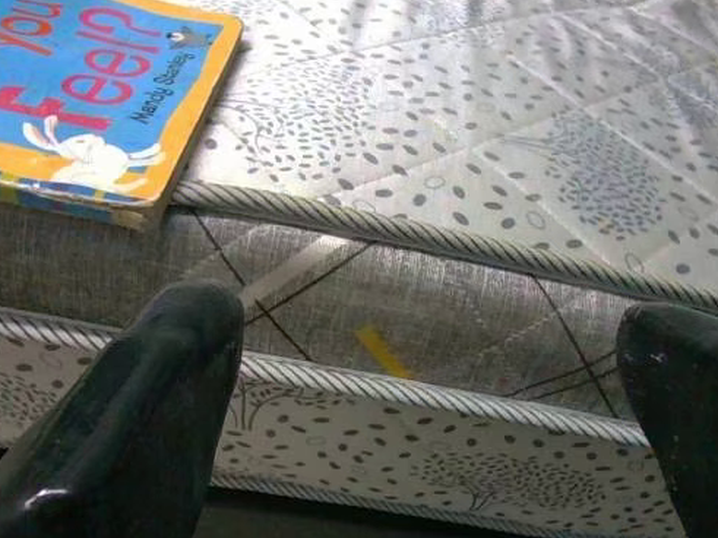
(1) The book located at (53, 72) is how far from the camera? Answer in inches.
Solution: Estimated at 10.3 inches.
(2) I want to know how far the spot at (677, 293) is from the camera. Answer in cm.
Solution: Somewhere near 25.4 centimetres.
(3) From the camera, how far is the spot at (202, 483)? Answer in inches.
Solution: The spot at (202, 483) sits about 3.3 inches away.
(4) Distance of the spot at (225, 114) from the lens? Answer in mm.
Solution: 282 millimetres or so.
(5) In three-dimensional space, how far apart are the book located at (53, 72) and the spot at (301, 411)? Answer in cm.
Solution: It's about 18.6 centimetres.
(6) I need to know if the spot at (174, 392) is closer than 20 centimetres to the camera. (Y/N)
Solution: Y
